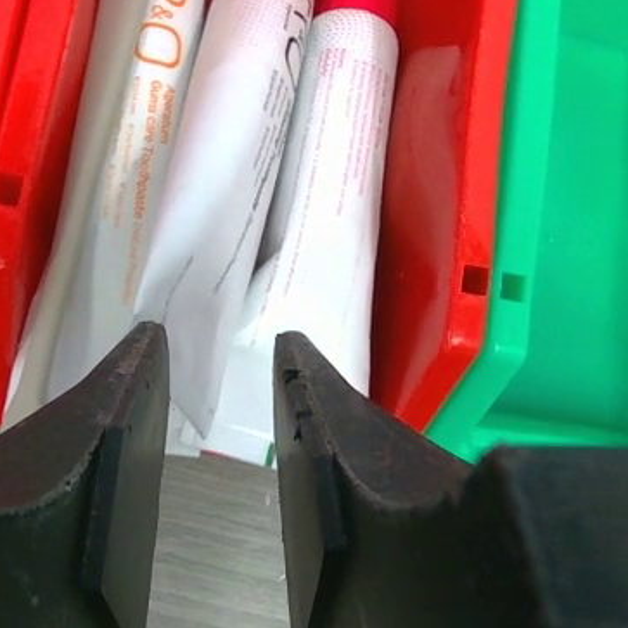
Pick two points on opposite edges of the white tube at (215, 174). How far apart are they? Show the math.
Actual size ≈ 2.7 cm
Opposite edges: (173, 164), (273, 189)
Apparent size = √((273 - 173)² + (189 - 164)²) = 103 px
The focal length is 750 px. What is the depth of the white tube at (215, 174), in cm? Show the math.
Depth = focal length · actual size / apparent size = 750 · 2.7 / 103 = 19.7 cm
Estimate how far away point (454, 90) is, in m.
0.20
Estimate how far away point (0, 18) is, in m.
0.17
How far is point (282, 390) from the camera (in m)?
0.12
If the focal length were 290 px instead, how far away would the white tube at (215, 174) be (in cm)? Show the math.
Depth = focal length · actual size / apparent size = 290 · 2.7 / 103 = 7.6 cm
